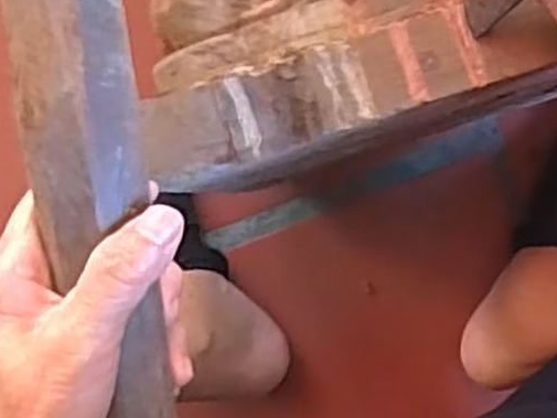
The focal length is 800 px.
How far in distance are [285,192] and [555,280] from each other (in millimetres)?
216

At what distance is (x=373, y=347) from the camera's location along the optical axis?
60.0cm

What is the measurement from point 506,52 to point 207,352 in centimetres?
28.4

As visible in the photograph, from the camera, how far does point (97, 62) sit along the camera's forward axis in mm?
318

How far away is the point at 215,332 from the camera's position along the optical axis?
1.795ft

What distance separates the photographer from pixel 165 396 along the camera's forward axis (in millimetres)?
349

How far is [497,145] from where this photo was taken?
1.890 ft

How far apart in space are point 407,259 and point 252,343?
127mm

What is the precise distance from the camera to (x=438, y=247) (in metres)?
0.588

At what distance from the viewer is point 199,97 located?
1.284 feet

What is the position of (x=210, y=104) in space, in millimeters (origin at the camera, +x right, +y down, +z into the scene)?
(-28, -50, 391)

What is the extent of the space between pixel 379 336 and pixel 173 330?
0.876 feet

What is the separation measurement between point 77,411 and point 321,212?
31.5cm

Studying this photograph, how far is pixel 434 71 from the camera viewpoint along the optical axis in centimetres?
36.6

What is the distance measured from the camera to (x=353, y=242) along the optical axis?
1.980 feet

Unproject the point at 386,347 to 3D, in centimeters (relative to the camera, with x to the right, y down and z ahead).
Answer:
(8.4, 10.4, 59.7)

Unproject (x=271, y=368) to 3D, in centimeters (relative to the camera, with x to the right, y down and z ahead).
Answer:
(0.1, 11.0, 57.2)

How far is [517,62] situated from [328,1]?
0.320 feet
